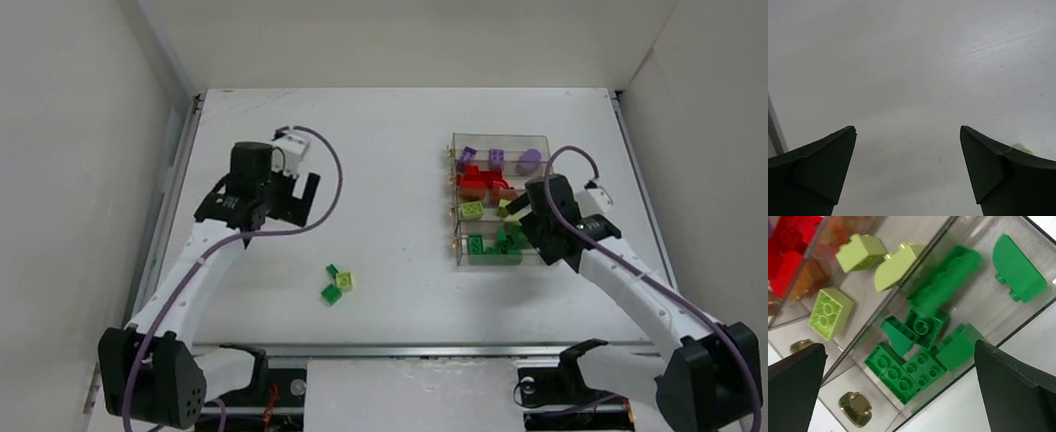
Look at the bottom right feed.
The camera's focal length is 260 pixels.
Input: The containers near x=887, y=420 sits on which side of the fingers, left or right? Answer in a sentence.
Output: Horizontally, the containers near x=887, y=420 is offset from the gripper to the left.
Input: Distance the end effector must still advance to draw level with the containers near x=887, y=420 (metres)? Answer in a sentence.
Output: The remaining forward travel before the fingers are even with the containers near x=887, y=420 is 0.008 metres.
